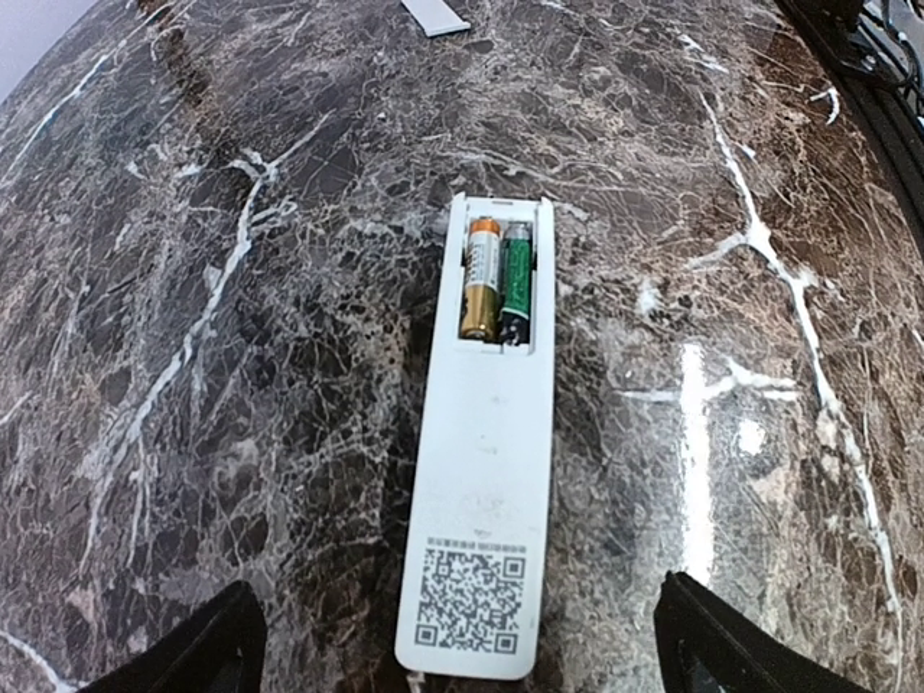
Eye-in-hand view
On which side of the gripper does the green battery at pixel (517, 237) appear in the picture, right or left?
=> right
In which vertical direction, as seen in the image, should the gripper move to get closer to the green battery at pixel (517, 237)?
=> up
